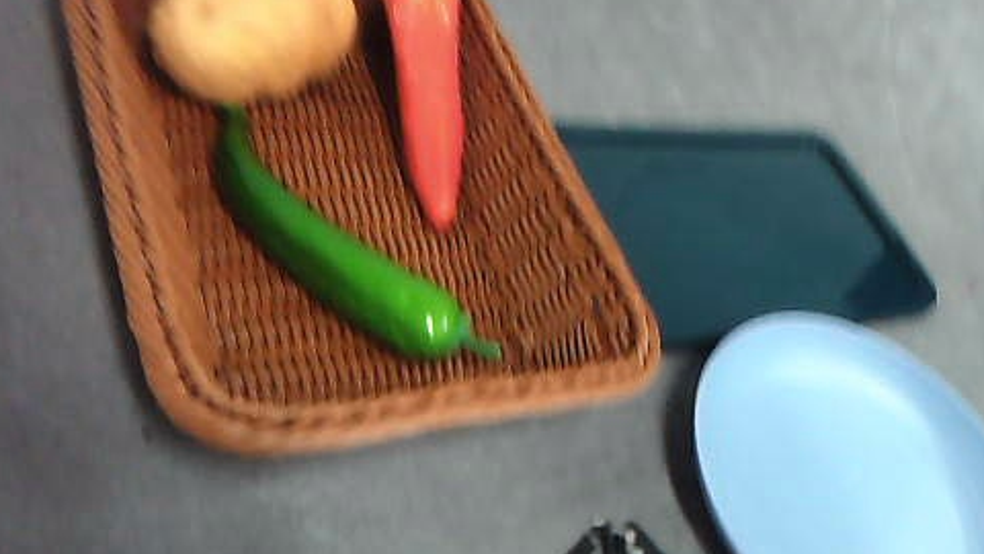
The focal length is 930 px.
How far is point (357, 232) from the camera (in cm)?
41.9
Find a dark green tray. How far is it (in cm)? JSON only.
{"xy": [736, 224], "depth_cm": 55.3}
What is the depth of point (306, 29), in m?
0.42
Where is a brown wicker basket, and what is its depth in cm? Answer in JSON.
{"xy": [171, 355], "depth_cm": 28.6}
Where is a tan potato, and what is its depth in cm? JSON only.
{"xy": [251, 21], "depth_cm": 40.0}
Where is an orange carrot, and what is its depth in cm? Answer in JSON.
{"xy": [427, 81], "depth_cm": 44.8}
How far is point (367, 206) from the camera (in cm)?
43.3
